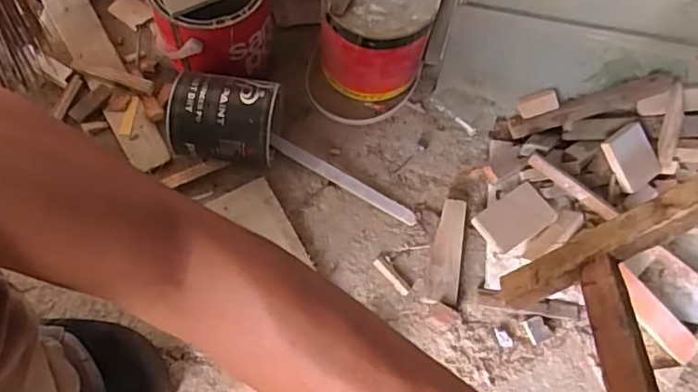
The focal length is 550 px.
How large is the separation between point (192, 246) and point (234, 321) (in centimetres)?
4.6

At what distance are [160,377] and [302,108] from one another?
0.393 metres

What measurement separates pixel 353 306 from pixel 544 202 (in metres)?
0.487

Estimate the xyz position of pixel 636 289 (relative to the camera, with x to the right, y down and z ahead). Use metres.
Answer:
(0.354, 0.115, 0.689)

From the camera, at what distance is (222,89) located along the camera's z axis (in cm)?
66.1

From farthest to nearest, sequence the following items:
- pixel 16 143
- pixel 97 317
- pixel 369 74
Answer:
pixel 369 74 > pixel 97 317 > pixel 16 143

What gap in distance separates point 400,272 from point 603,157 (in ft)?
1.034

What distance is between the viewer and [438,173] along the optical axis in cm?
76.1

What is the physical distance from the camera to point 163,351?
25.16 inches

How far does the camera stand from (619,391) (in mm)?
378

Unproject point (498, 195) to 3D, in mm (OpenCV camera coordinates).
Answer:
(201, -1, 743)

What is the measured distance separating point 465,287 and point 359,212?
0.542 ft

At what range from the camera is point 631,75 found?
28.96 inches

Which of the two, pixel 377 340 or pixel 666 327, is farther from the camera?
pixel 666 327

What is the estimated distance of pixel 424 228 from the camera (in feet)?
2.371

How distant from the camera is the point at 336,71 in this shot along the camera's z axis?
73.6cm

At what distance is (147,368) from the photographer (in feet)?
1.967

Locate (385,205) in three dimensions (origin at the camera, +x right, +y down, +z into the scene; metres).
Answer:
(0.048, 0.013, 0.728)

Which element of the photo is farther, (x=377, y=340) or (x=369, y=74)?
(x=369, y=74)

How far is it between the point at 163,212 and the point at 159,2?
461 millimetres

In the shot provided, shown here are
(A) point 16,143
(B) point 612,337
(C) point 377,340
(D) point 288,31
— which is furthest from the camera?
(D) point 288,31

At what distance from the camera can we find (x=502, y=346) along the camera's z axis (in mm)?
674
